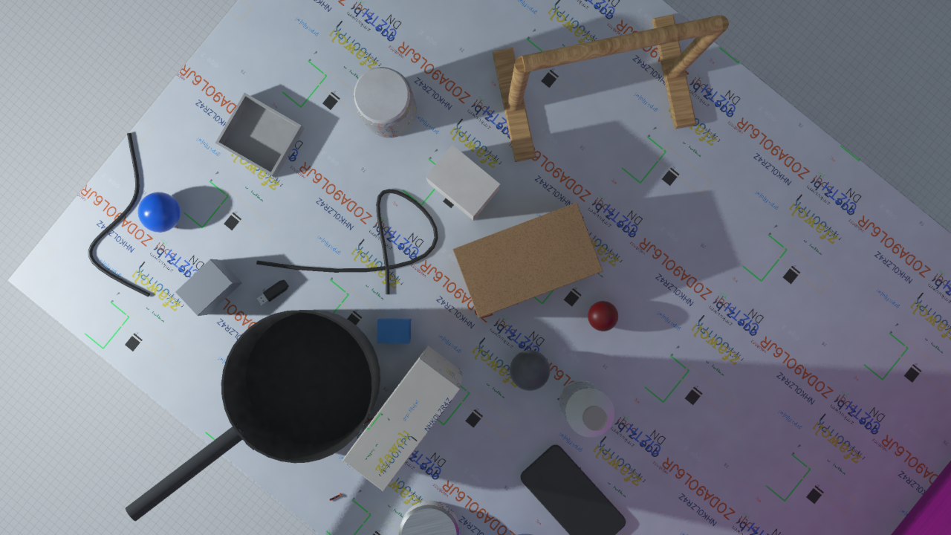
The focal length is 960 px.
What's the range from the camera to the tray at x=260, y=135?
4.5 feet
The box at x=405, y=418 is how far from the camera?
3.8 feet
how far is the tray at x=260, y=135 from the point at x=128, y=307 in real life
1.0 feet
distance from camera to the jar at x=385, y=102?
4.1 feet
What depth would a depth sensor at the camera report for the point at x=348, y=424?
4.5 feet
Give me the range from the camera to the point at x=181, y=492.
6.9 feet
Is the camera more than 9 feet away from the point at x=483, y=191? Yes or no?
no
